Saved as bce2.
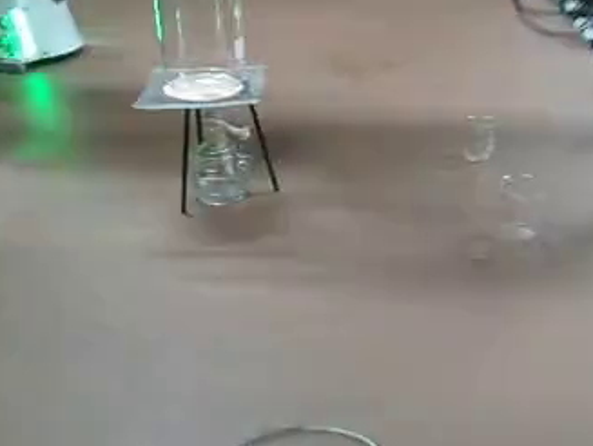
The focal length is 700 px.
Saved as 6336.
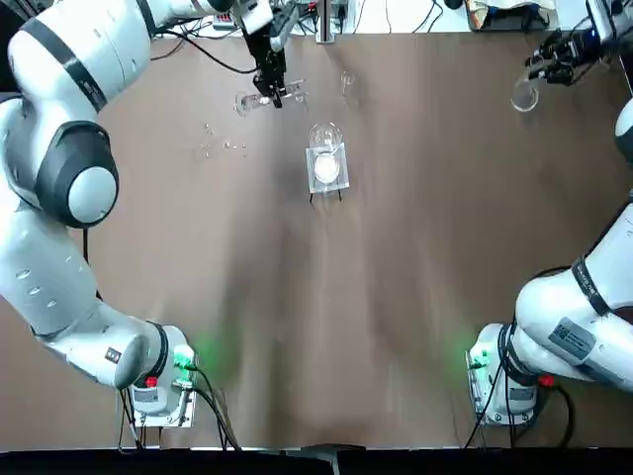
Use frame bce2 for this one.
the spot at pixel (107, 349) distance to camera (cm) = 60.3
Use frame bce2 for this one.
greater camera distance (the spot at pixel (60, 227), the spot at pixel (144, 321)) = spot at pixel (60, 227)
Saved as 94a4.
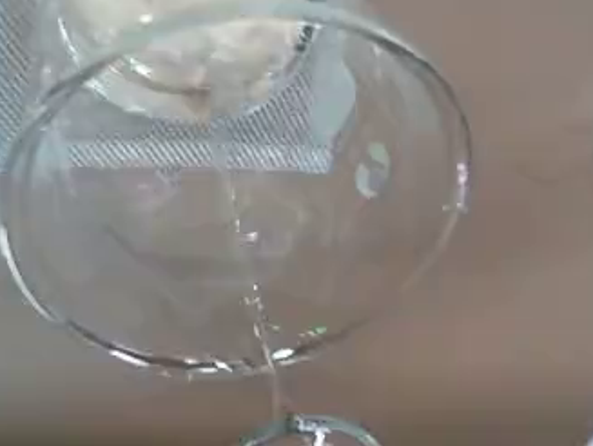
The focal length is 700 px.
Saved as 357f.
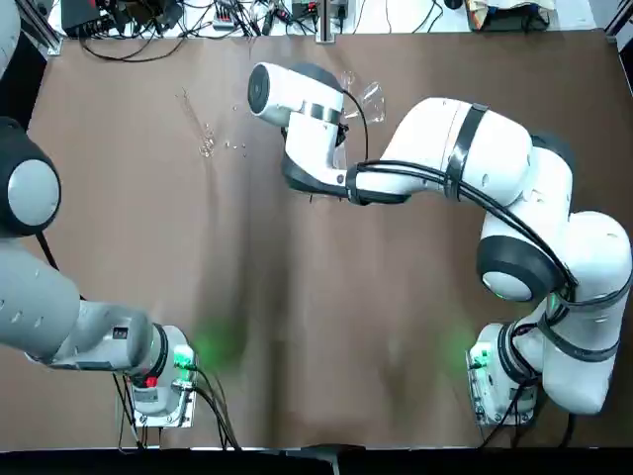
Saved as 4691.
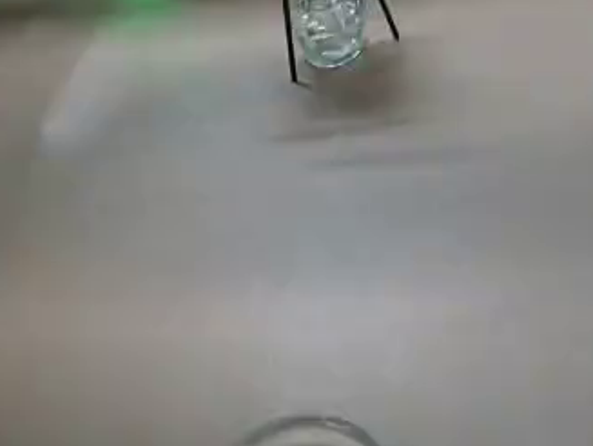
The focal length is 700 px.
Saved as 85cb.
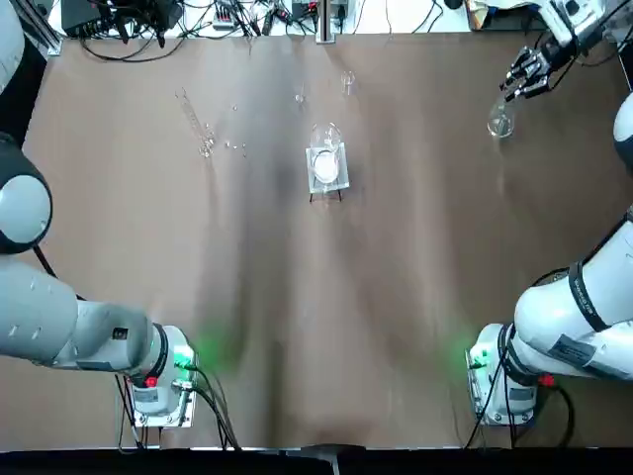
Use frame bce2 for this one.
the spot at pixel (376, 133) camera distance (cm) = 96.7
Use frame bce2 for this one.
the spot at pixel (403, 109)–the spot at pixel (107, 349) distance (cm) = 60.2
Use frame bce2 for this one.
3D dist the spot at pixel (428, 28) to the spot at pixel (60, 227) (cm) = 90.3
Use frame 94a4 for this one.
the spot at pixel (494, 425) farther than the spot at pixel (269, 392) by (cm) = 12.2
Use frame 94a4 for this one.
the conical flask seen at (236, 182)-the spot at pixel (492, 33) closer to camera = conical flask seen at (236, 182)
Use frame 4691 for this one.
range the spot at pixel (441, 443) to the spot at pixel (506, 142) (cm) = 26.5
